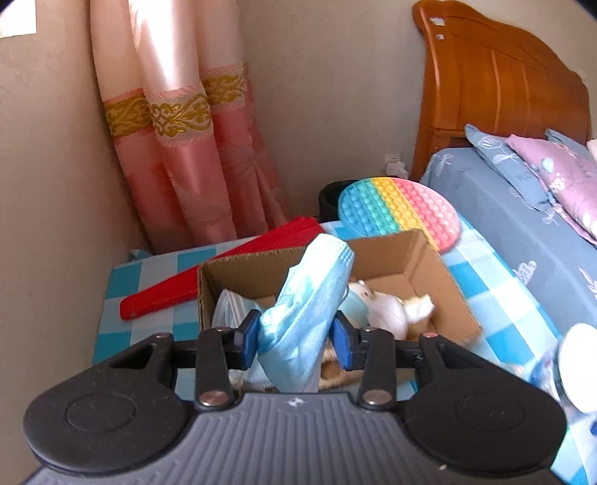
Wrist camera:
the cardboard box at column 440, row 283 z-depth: 24.6 cm.
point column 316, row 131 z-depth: 97.5 cm.
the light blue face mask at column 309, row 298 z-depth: 13.2 cm.
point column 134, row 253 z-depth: 41.3 cm.
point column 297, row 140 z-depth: 98.0 cm.
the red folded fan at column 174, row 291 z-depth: 30.4 cm.
